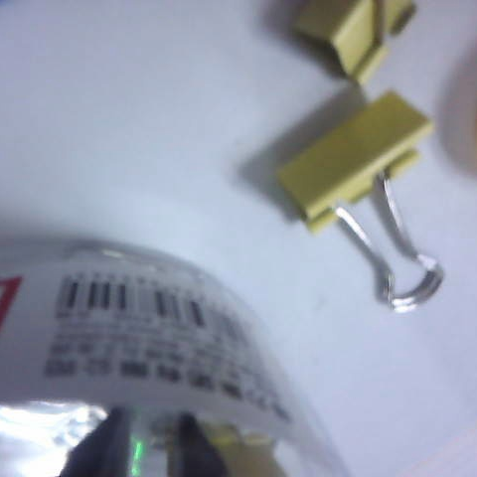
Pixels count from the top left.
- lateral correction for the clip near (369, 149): Right.
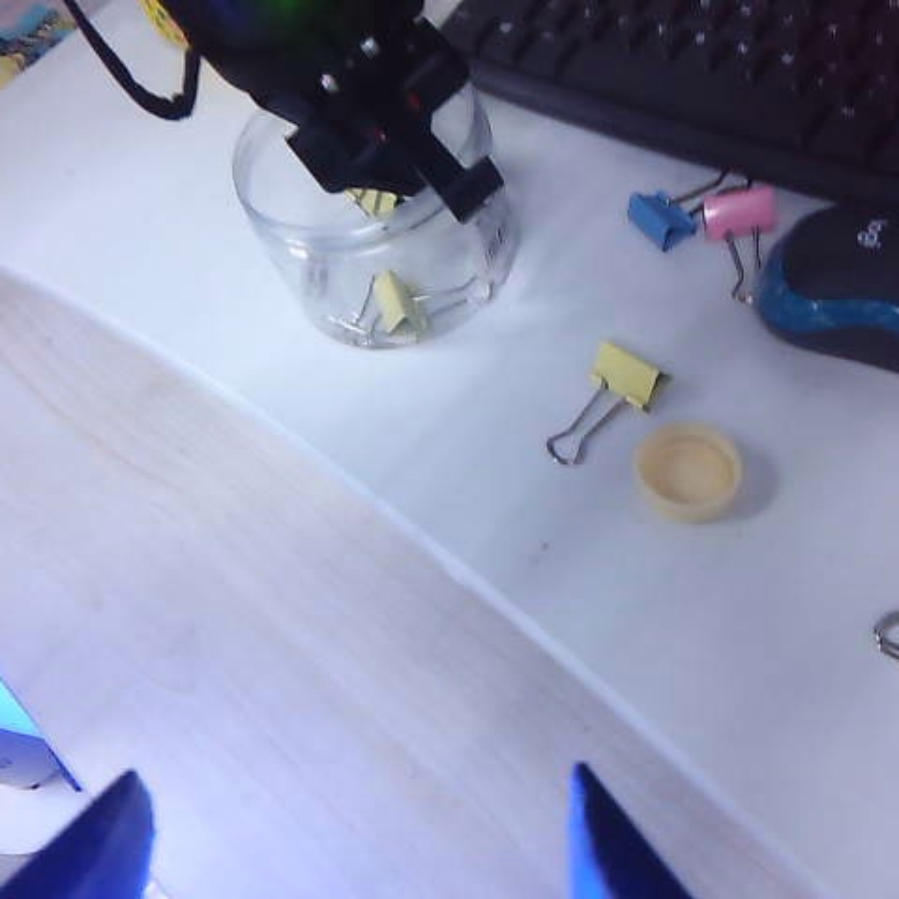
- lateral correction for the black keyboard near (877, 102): Right.
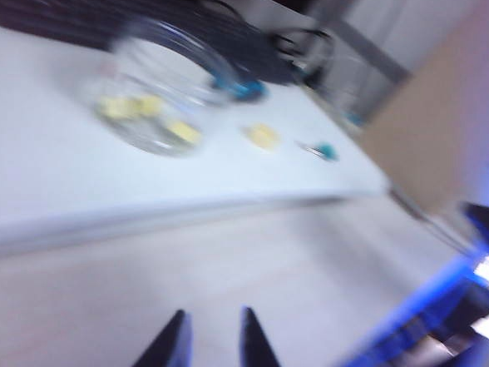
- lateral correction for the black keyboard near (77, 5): Left.
